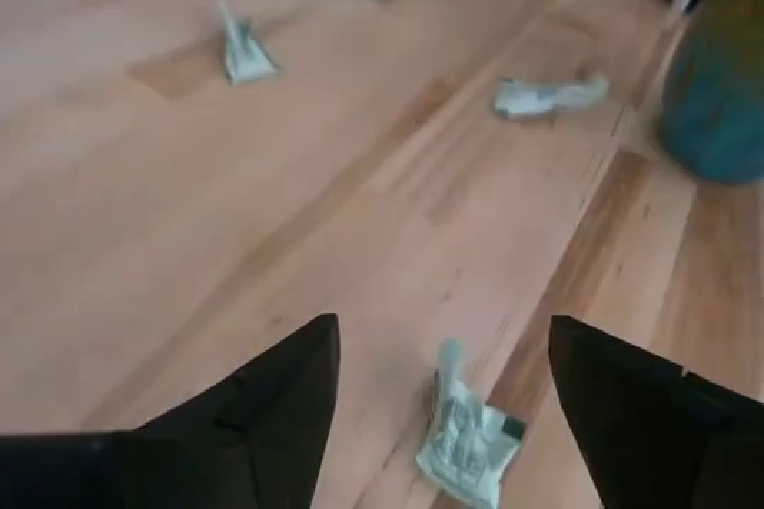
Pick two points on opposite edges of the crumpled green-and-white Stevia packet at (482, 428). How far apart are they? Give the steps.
Physical size ~ 2.8 cm
Endpoints: (433, 417), (522, 437)
Size in the image = sqrt((522 - 433)**2 + (437 - 417)**2) = 91 px
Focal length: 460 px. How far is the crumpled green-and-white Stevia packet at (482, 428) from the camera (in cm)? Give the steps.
Depth = focal length * physical size / size in the image = 460 * 2.8 / 91 = 14.2 cm
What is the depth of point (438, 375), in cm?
15.4
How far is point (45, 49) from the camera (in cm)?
21.5
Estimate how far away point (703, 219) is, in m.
0.226
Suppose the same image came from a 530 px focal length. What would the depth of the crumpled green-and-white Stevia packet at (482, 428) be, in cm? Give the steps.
Depth = focal length * physical size / size in the image = 530 * 2.8 / 91 = 16.3 cm
